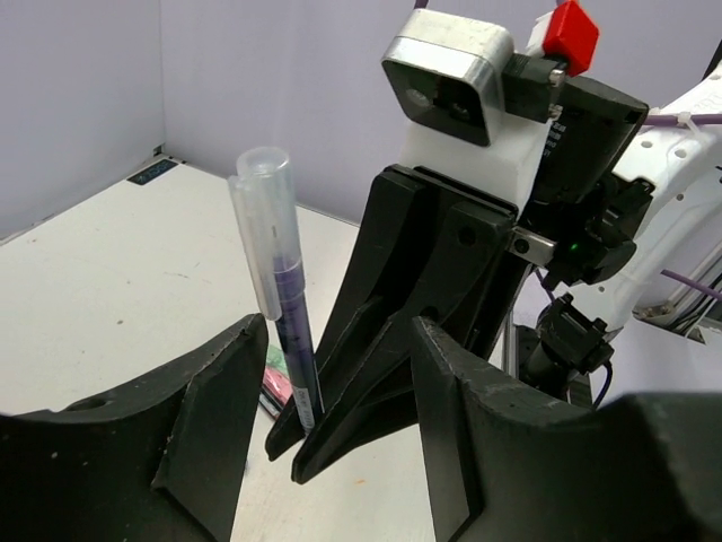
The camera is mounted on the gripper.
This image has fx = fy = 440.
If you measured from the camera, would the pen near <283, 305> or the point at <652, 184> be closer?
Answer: the pen near <283, 305>
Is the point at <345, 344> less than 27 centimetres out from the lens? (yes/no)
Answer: yes
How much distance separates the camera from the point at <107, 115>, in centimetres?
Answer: ~74.0 centimetres
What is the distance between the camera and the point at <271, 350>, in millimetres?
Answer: ~554 millimetres
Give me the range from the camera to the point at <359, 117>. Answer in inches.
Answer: ~30.5 inches
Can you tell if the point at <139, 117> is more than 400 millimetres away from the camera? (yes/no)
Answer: yes
